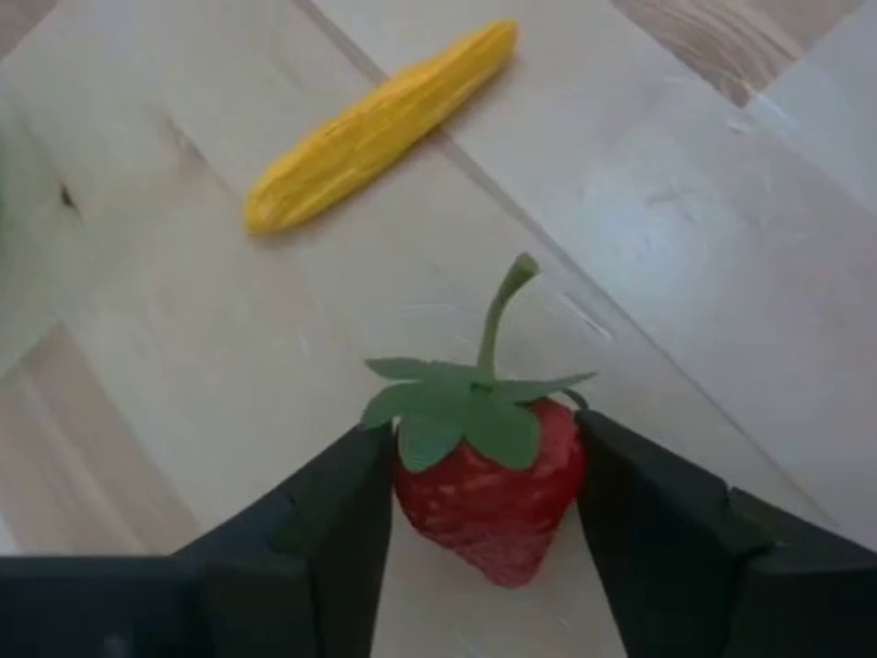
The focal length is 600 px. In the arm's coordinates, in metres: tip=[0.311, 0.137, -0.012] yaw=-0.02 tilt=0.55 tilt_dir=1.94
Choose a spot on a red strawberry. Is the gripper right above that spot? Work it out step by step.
Red strawberry: pixel (485, 492)
Where the gripper would land: (486, 434)
Gap right in the picture ≈ 0.002 m
Gap up in the picture ≈ -0.008 m
Picture right, in the arm's axes = (cos(yaw), sin(yaw)) = (cos(-0.02), sin(-0.02)) = (1.000, -0.020)
Picture up, in the arm's axes = (-sin(yaw), cos(yaw)) = (0.020, 1.000)
Move = gap right × picture right + gap up × picture up = 0.002 × (1.000, -0.020) + (-0.008) × (0.020, 1.000) = (0.002, -0.008) m
Target = tip + move = (0.311, 0.137) + (0.002, -0.008) = (0.313, 0.129) m
Length of the move = √(0.002² + (-0.008)²) = 0.008 m
Lined up (within 0.02 m)? 0.008 < 0.02, so yes
